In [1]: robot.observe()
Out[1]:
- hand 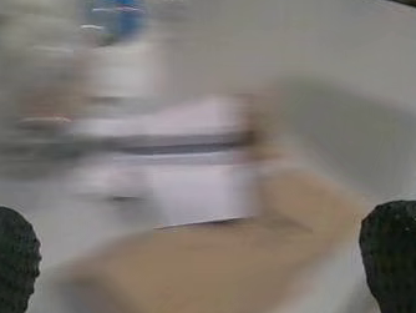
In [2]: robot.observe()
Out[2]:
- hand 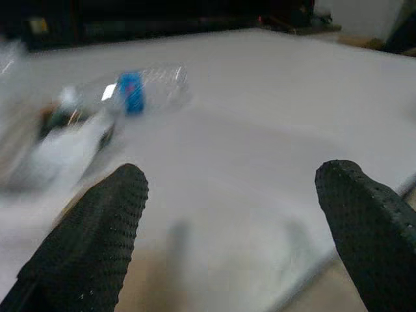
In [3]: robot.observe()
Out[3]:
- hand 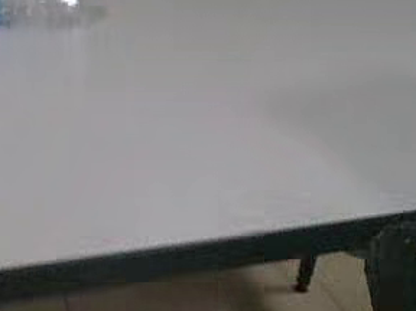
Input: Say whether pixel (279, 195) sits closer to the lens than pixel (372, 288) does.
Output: No.
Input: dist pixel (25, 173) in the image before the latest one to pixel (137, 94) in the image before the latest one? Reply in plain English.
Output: The direct distance between pixel (25, 173) in the image before the latest one and pixel (137, 94) in the image before the latest one works out to 0.156 m.
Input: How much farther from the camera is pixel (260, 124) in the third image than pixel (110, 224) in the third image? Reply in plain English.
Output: The offset in depth of pixel (260, 124) in the third image relative to pixel (110, 224) in the third image is 0.086 m.
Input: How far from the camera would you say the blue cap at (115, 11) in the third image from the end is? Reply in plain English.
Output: The camera is separated from the blue cap at (115, 11) in the third image from the end by 0.399 m.
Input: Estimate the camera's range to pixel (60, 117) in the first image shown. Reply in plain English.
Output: Looking through the camera, pixel (60, 117) in the first image shown is about 0.252 m away.
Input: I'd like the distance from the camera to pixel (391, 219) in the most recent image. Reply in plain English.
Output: Looking through the camera, pixel (391, 219) in the most recent image is about 0.250 m away.
